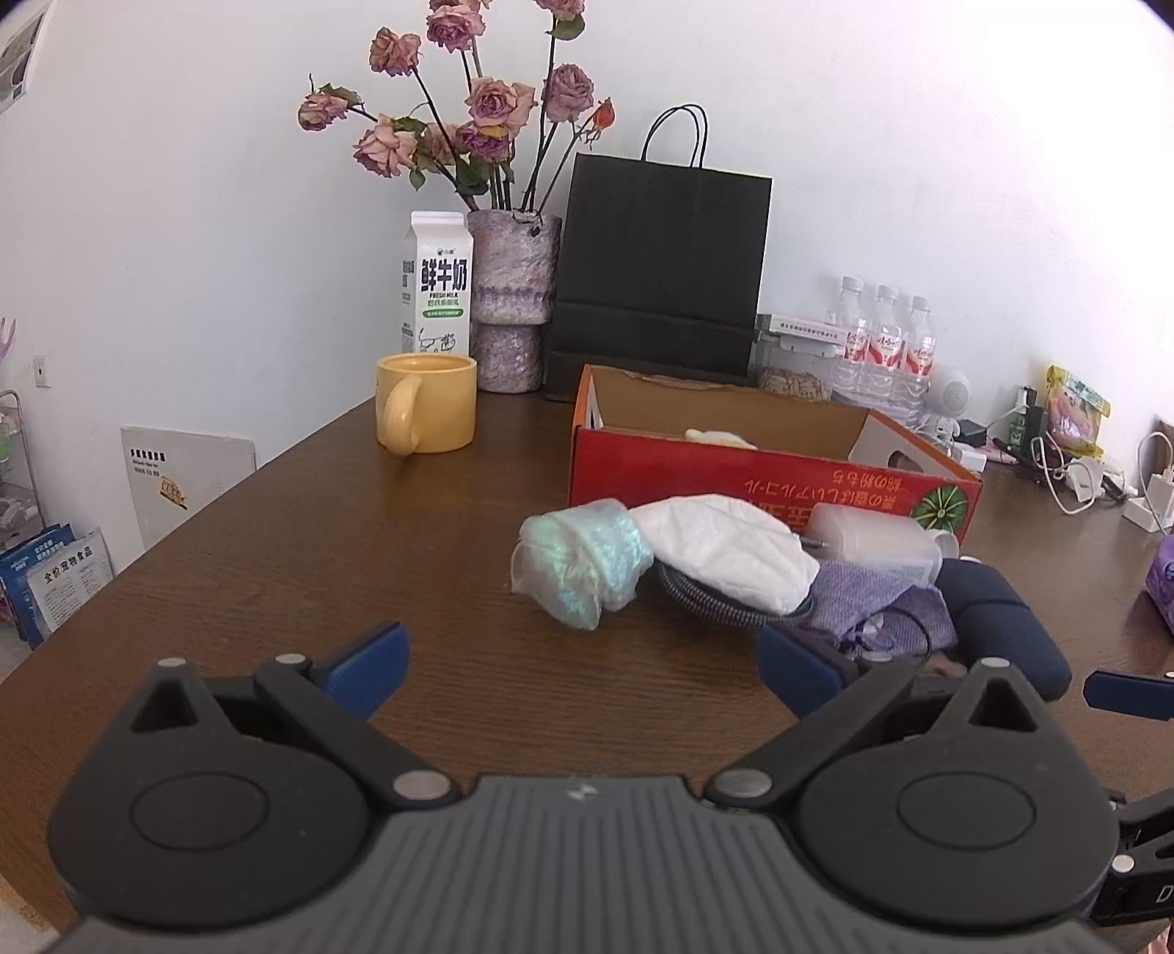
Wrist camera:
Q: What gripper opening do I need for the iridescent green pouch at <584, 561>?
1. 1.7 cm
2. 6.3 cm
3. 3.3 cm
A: 2
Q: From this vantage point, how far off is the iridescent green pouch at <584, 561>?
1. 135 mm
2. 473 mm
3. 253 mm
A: 3
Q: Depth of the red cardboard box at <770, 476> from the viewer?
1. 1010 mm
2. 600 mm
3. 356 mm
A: 3
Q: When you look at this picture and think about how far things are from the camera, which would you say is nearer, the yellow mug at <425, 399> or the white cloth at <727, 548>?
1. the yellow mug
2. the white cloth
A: 2
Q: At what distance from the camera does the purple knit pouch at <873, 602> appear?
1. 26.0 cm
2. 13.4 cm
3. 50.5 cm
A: 1
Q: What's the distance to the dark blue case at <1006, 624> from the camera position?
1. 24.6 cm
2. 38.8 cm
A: 1
